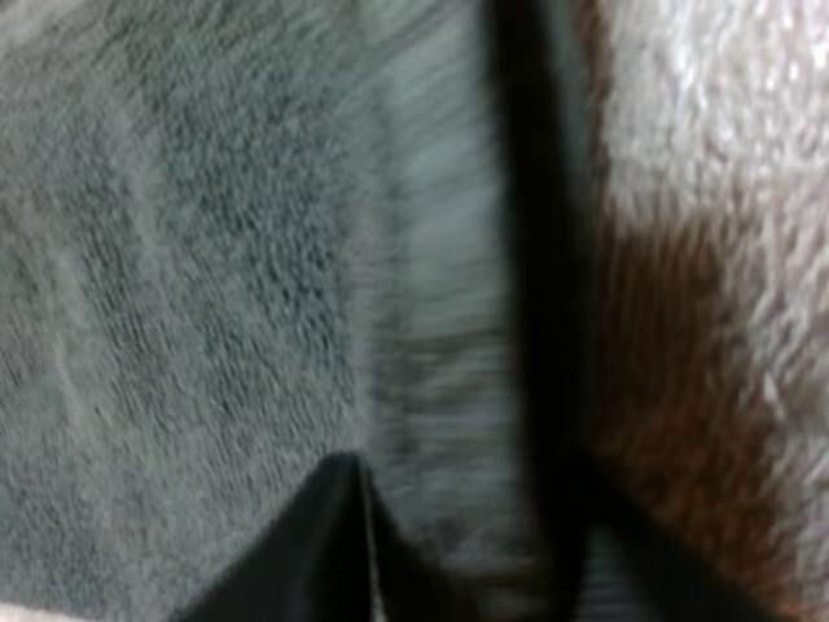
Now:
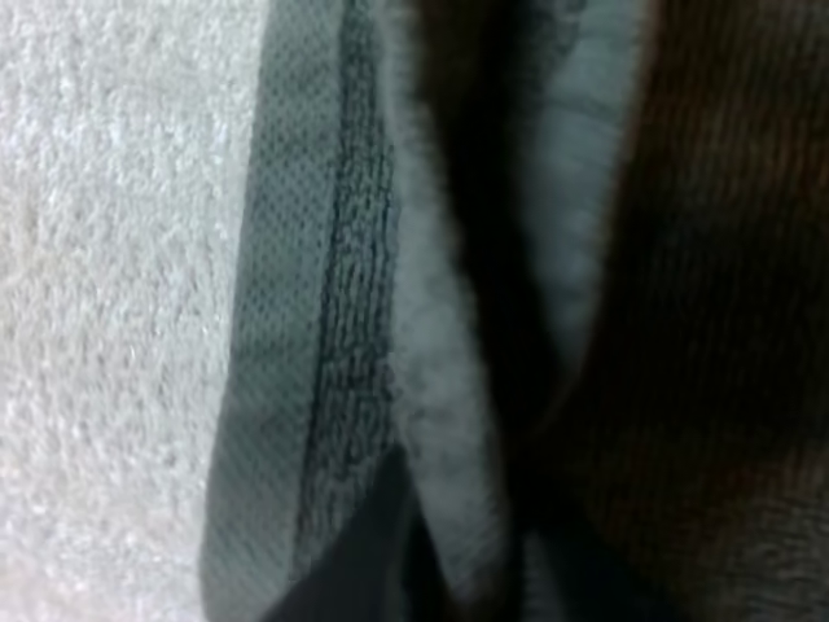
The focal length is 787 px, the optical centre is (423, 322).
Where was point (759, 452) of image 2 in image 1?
out of view
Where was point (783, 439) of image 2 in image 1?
out of view
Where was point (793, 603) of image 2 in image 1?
out of view
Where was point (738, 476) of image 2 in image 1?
out of view
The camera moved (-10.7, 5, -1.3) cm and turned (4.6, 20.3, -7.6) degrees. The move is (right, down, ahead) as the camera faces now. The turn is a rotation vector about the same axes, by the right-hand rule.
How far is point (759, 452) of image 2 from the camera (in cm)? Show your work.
Same point in image 1: out of view, so can't triangulate
Depth ≈ 12.7 cm
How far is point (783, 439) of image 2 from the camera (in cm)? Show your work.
Same point in image 1: out of view, so can't triangulate
Depth ≈ 12.6 cm
